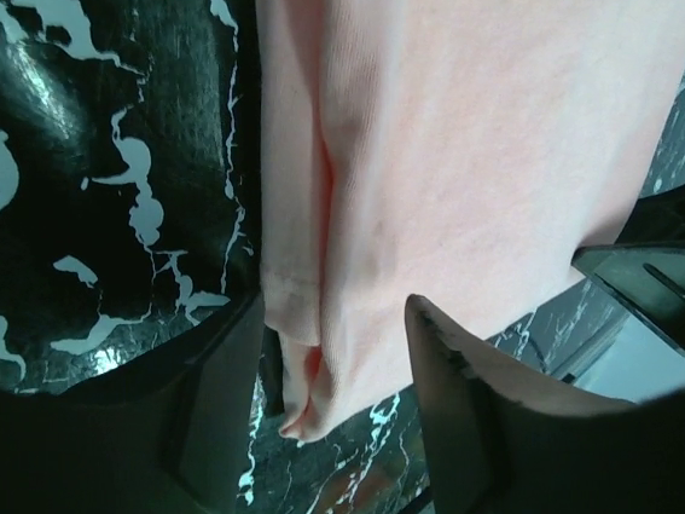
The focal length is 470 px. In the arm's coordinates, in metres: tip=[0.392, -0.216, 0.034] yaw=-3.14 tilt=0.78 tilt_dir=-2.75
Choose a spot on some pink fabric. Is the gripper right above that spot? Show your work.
Pink fabric: at (468, 99)
Spot straight below the gripper: (334, 303)
Gap right in the picture: about 0.048 m
Gap up in the picture: about 0.057 m
Picture right, in the arm's axes = (cos(yaw), sin(yaw)) = (cos(-3.14), sin(-3.14)) = (-1.000, -0.002)
Picture up, in the arm's axes = (-sin(yaw), cos(yaw)) = (0.002, -1.000)
Move = gap right * picture right + gap up * picture up = 0.048 * (-1.000, -0.002) + 0.057 * (0.002, -1.000) = (-0.048, -0.057) m
Target = tip + move = (0.392, -0.216) + (-0.048, -0.057) = (0.344, -0.273) m
Distance to move = sqrt((-0.048)^2 + (-0.057)^2) = 0.075 m
Lined up (within 0.02 m)? 0.075 >= 0.02, so no
